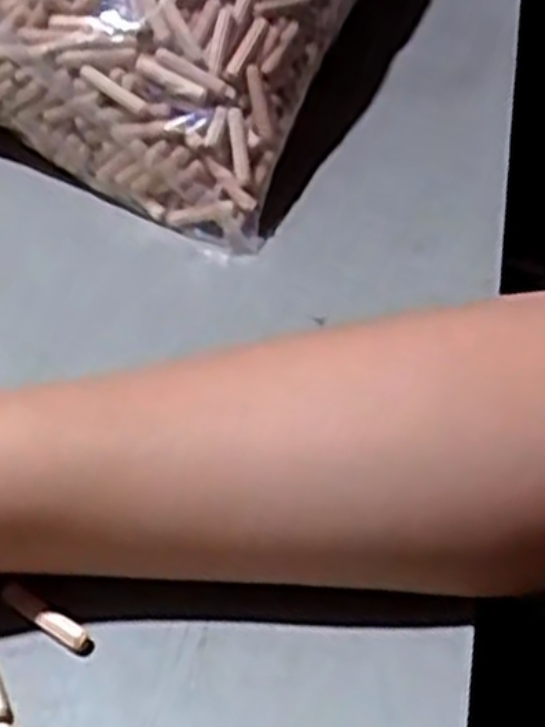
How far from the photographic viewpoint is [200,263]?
0.398 m

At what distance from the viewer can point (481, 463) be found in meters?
0.259

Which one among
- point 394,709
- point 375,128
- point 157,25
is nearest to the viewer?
point 394,709

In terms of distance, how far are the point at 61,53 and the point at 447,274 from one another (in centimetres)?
17.2

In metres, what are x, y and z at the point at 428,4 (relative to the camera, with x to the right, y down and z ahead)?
(0.082, -0.189, 0.555)

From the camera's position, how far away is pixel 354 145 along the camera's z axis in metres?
0.447

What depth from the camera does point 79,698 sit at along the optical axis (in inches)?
10.46

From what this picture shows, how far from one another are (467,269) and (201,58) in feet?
0.424

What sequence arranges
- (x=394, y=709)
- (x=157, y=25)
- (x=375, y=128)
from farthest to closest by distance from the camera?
(x=375, y=128) > (x=157, y=25) > (x=394, y=709)

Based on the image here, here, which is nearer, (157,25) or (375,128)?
(157,25)

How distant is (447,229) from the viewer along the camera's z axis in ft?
1.324

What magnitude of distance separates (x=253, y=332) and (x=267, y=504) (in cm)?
12.5

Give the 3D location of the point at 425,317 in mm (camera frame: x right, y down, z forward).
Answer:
(42, -12, 285)

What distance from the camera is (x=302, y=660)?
0.900 feet

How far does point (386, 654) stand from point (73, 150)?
0.244 metres

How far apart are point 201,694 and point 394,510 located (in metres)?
0.070

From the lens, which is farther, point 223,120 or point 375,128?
point 375,128

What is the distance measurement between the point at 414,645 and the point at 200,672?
0.058 m

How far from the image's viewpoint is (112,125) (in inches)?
15.85

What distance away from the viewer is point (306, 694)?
0.267 m

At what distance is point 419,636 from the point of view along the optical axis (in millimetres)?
279

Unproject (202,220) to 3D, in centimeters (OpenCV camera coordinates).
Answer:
(-2.7, -5.5, 40.2)
